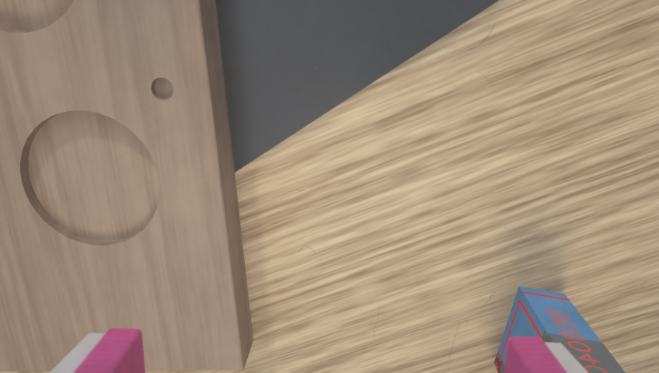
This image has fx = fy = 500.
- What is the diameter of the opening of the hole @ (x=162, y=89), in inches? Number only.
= 0.3
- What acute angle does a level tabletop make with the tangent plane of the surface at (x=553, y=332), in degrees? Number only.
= 90
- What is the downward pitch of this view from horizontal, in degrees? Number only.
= 72
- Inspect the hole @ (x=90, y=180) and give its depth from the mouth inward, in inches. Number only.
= 0.2
